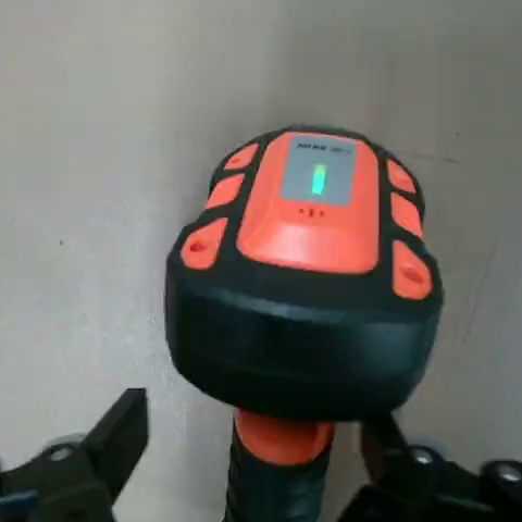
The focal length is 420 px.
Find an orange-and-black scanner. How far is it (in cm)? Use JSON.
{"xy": [305, 285], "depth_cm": 9.1}
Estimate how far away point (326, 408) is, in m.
0.09
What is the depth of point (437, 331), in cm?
18.0
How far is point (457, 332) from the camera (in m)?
0.18
